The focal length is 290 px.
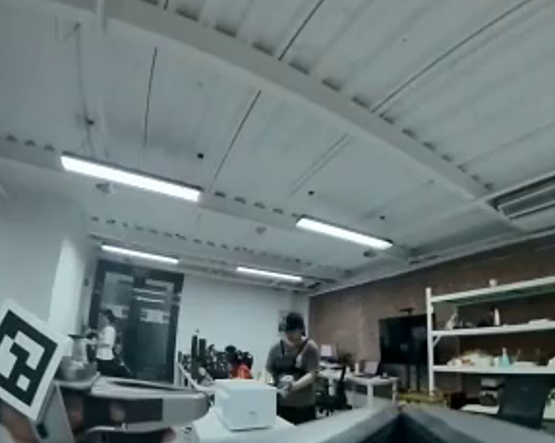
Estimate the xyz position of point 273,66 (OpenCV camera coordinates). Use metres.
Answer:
(-0.069, -0.903, 1.721)

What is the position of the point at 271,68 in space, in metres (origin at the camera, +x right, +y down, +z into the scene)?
(-0.079, -0.884, 1.711)

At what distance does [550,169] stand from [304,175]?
2.355 metres

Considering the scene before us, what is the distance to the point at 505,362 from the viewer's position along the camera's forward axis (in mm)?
1952

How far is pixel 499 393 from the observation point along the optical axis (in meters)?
2.044

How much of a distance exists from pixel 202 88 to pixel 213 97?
0.359 ft

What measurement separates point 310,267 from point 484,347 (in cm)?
354.3

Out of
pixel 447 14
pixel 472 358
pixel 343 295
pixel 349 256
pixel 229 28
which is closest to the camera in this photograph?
pixel 447 14

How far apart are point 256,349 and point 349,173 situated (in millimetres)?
4546

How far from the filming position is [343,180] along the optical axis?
111.67 inches

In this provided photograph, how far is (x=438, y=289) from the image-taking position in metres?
3.587

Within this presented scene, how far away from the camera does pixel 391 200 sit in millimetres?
2994

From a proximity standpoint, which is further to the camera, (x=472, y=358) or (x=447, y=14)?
(x=472, y=358)

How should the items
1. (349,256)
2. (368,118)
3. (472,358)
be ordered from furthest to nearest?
1. (349,256)
2. (472,358)
3. (368,118)

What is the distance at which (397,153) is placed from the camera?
2.011 metres

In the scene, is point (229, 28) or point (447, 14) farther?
point (229, 28)

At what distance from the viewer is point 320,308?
6.522 metres

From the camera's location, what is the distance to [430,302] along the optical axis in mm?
2988

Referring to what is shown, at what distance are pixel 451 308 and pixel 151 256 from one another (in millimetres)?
4532

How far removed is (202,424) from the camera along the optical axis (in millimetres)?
1675

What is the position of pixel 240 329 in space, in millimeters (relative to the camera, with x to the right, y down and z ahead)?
(-834, 2168, 6033)

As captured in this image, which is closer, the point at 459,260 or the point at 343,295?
the point at 459,260

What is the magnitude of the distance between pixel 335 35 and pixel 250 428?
89.70 inches
